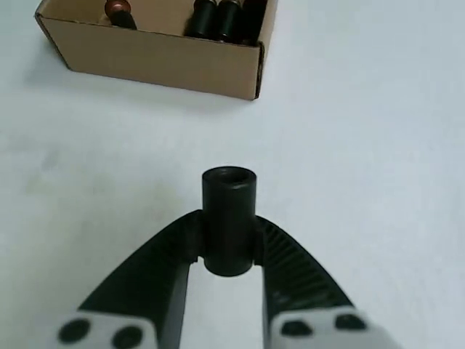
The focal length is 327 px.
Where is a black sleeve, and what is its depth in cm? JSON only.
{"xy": [229, 218], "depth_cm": 11.6}
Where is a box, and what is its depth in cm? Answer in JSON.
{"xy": [145, 55], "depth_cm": 22.7}
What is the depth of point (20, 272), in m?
0.191
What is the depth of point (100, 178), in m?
0.218
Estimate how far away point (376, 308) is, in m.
0.188
